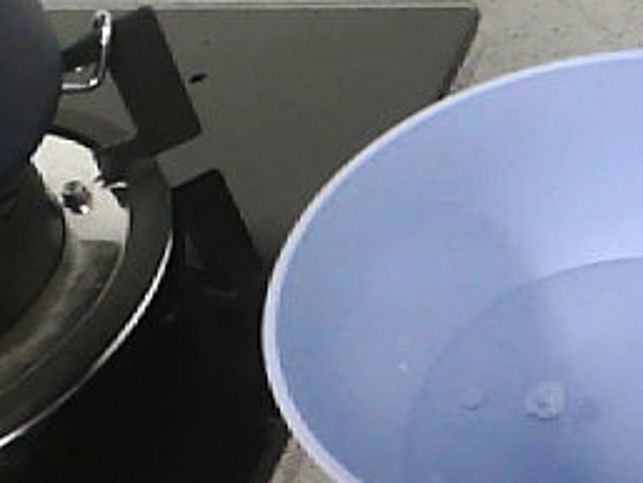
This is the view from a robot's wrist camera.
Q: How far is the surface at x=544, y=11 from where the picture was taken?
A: Roughly 463 mm from the viewpoint.
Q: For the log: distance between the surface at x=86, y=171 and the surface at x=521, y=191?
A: Straight line: 173 mm.
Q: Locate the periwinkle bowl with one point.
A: x=634, y=331
